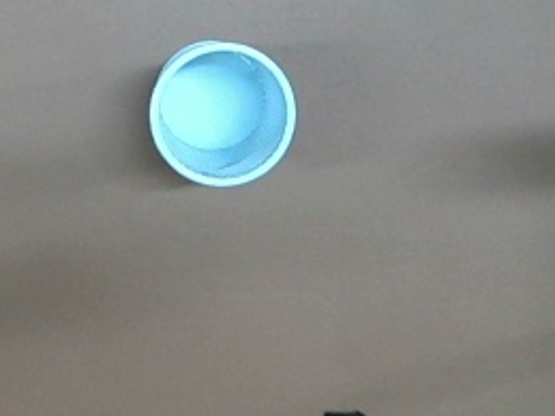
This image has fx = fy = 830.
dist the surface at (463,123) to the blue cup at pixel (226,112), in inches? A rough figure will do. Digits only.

7

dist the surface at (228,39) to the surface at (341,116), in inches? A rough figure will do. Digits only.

4

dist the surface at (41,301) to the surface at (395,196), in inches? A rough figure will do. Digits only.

11

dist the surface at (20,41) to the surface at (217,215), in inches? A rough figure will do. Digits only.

8

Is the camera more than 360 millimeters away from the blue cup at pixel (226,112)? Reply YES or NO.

YES

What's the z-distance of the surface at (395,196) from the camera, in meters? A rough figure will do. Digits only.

0.64

